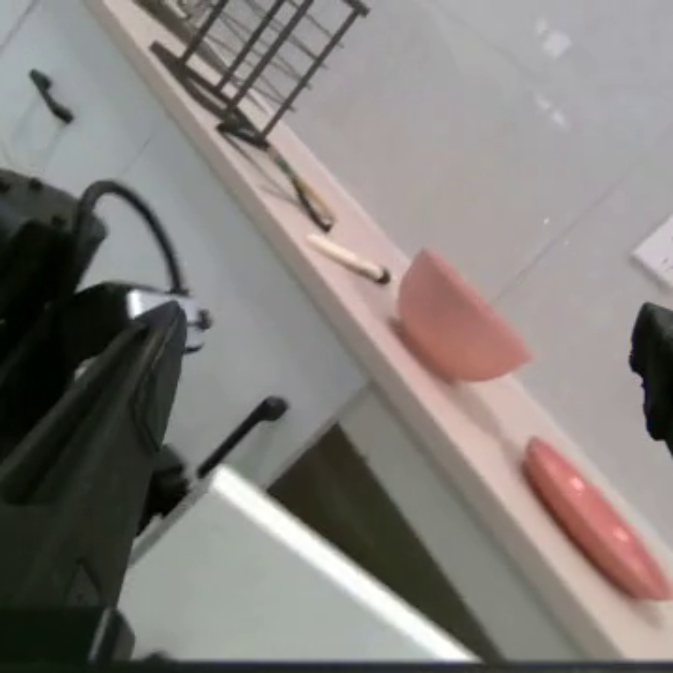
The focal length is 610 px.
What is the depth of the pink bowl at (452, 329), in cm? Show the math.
Actual size ≈ 12.5 cm
Endpoints: (402, 279), (499, 377)
Apparent size = √((499 − 402)² + (377 − 279)²) = 138 px
Depth = focal length × actual size / apparent size = 610 × 12.5 / 138 = 55.3 cm
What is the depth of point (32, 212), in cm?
24.4
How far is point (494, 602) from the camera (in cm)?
39.3
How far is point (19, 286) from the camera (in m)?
0.244
